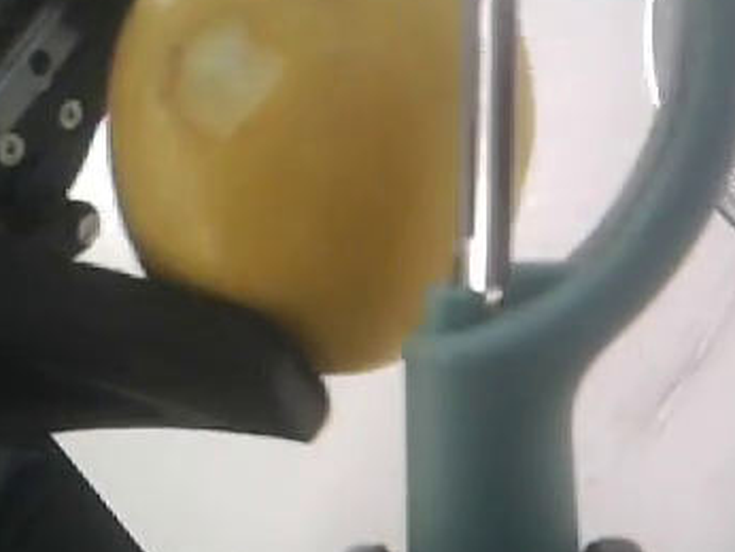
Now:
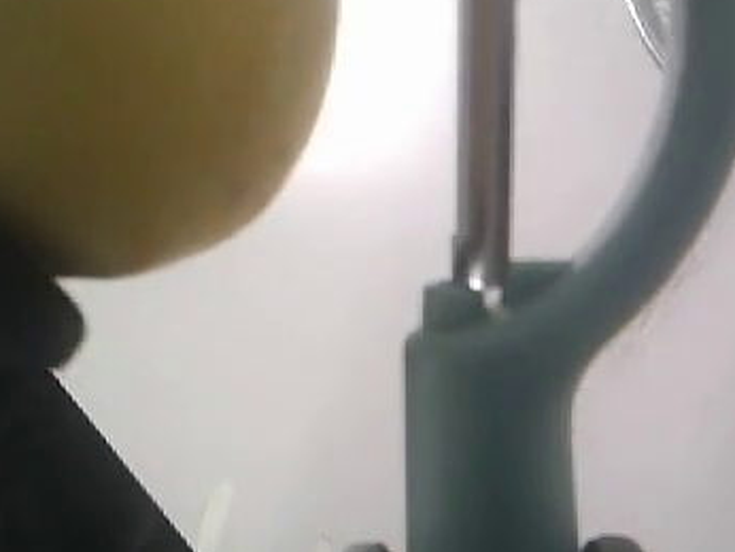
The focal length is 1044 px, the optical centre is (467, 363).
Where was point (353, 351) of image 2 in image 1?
[374, 431]
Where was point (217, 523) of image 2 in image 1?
out of view
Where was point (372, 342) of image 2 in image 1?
[394, 423]
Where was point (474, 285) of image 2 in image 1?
moved
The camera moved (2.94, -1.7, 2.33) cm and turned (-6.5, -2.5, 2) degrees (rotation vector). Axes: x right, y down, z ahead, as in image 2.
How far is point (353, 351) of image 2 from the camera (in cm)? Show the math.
In image 1: (374, 431)
Lens distortion: small
Without the rotation = (374, 431) rotated by (6.5, 2.5, -2) degrees = (420, 315)
Disparity in x = 420 − 353 = 67 px
Pixels from centre = 420 − 467 = -47 px
Depth = (focal length × move right − pixels from centre × move ahead) ÷ disparity = (1044 × 2.94 − (-47) × 2.33) ÷ 67 = (3069.36 − (-109.51)) ÷ 67 = 3178.87 ÷ 67 = 47.4 cm
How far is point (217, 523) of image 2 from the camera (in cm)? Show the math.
In image 1: out of view, so can't triangulate
Estimated depth ≈ 53.8 cm
